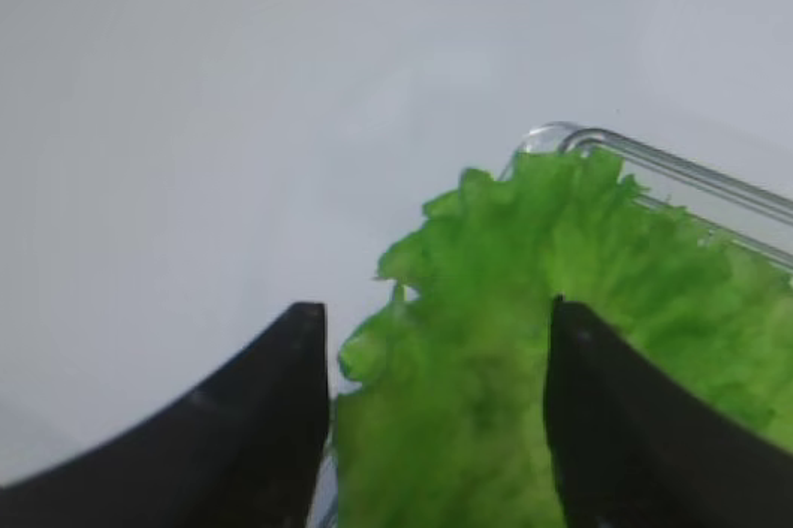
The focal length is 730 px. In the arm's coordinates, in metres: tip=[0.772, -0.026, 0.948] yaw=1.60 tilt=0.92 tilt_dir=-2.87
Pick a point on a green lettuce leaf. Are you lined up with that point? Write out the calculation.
Green lettuce leaf: pixel (445, 482)
Going straight down, the gripper lands at: (484, 445)
Error right in the picture ≈ -0.007 m
Error up in the picture ≈ -0.007 m
Picture right, in the arm's axes = (cos(yaw), sin(yaw)) = (cos(1.60), sin(1.60)) = (-0.029, 1.000)
Picture up, in the arm's axes = (-sin(yaw), cos(yaw)) = (-1.000, -0.029)
Move = error right · picture right + error up · picture up = -0.007 · (-0.029, 1.000) + (-0.007) · (-1.000, -0.029) = (0.007, -0.007) m
Goal = tip + move = (0.772, -0.026) + (0.007, -0.007) = (0.779, -0.033) m
Length of the move = √(0.007² + (-0.007)²) = 0.010 m
Lined up (within 0.02 m)? 0.010 < 0.02, so yes
